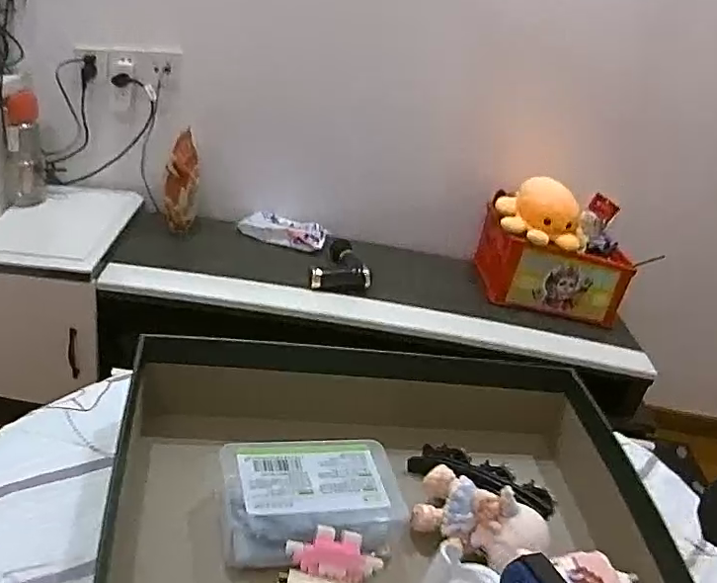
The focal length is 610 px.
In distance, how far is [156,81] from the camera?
1.248 metres

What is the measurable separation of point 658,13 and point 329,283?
3.400 feet

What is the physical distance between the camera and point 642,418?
1279 mm

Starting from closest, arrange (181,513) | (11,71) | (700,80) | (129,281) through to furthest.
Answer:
(181,513)
(129,281)
(11,71)
(700,80)

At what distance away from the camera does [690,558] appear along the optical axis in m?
0.329

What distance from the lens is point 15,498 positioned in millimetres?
263

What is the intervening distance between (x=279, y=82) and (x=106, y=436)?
110.1cm

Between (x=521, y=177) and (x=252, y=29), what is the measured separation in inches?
27.36

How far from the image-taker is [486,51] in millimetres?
1271

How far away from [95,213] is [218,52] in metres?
0.445

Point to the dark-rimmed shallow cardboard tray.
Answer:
(126,525)

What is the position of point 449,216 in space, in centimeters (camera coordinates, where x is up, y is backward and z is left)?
(18.0, -144.6, -22.1)

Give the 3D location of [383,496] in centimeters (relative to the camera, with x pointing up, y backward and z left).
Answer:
(-9.9, -28.6, -1.4)

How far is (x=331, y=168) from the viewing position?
137.7 centimetres

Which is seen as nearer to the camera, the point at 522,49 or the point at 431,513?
the point at 431,513

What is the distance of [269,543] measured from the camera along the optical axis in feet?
0.845

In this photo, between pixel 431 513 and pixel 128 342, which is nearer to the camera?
pixel 431 513

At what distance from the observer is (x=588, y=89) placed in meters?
1.317
